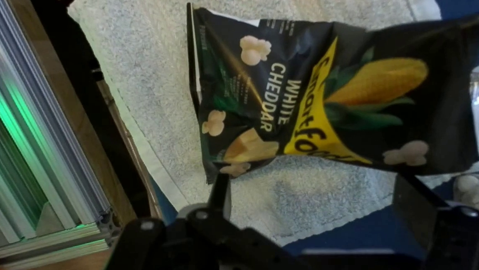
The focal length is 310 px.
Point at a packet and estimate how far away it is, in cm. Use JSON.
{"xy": [337, 92], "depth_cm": 14.5}
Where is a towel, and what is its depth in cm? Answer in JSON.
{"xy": [307, 194], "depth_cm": 23.4}
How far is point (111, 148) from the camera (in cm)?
38.6
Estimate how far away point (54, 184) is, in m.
0.317
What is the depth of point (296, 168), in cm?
22.8
